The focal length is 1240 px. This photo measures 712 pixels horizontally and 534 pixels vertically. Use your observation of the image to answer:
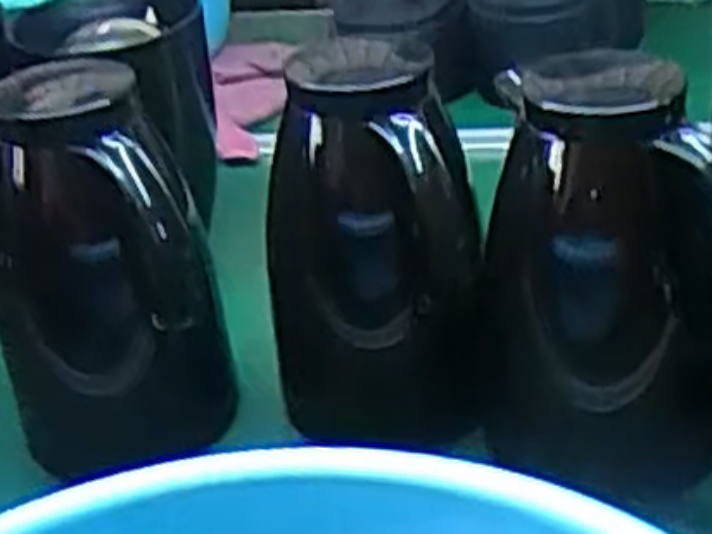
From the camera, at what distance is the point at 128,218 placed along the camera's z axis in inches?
24.70

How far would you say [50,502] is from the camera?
1.479ft

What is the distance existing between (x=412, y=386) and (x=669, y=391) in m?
0.145

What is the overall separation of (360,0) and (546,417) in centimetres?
36.8

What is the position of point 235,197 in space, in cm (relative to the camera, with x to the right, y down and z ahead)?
(-8.5, -4.9, 87.9)

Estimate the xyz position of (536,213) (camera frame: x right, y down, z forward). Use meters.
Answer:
(0.101, -0.030, 0.688)

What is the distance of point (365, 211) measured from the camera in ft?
2.166

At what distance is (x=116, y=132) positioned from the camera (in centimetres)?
55.3

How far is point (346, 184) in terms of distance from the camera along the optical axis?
0.647 m

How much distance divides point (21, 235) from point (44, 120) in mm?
132

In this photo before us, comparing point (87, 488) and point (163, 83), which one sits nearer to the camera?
point (87, 488)

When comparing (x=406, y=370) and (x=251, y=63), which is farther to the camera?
(x=251, y=63)

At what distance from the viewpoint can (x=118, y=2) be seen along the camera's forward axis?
0.687 m

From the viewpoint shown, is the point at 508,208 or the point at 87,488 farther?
the point at 508,208

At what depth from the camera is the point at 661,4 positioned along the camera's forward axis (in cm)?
104.5

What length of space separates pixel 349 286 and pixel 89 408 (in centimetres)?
15.6

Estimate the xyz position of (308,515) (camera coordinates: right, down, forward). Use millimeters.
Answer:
(-18, 93, 465)

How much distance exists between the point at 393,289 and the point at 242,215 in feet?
0.716

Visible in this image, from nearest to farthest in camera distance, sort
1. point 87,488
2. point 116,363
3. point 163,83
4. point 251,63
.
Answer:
point 87,488 → point 116,363 → point 163,83 → point 251,63

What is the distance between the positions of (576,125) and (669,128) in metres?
0.043

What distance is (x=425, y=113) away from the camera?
578 millimetres

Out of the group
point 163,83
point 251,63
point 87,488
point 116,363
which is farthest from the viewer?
point 251,63

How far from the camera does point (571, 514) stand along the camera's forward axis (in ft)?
1.456
